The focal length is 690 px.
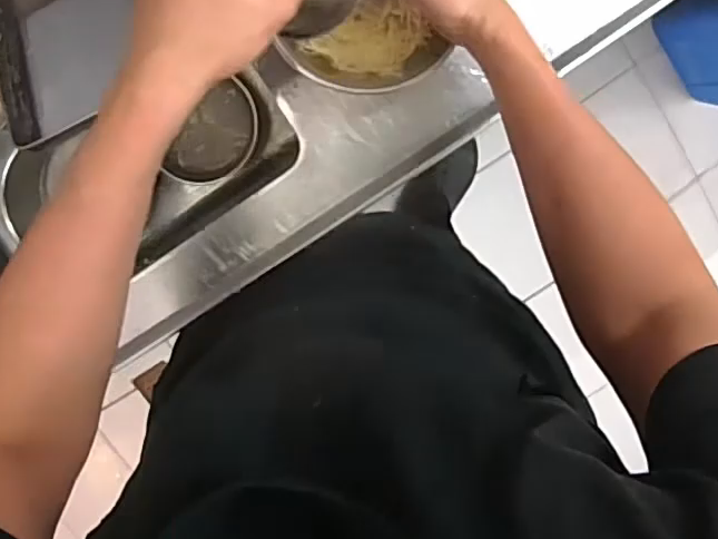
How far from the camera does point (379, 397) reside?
318mm

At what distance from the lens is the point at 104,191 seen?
334 millimetres

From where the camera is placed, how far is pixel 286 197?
1.933 feet

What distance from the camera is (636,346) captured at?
1.280 ft

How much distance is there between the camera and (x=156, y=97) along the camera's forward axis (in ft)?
1.082

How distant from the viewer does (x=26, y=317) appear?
323 millimetres

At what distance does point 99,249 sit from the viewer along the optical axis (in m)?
0.344

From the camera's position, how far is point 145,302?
62.9 cm

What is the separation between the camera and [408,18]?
50.0 centimetres
